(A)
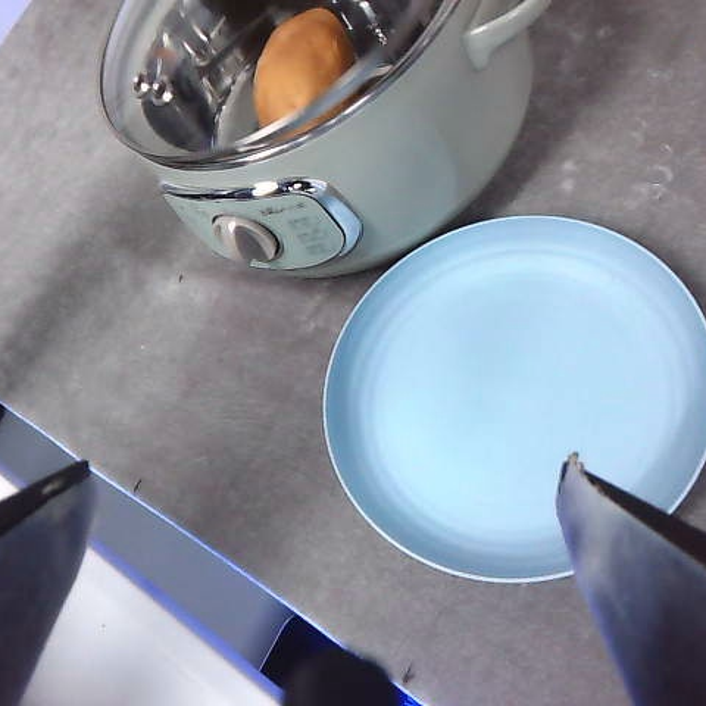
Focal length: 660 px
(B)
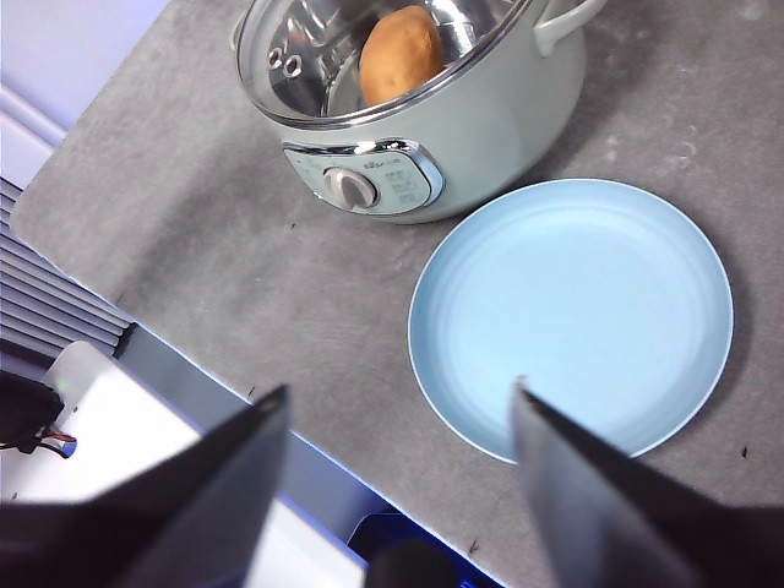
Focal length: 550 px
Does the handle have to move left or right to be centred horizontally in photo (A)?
left
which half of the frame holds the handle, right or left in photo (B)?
right
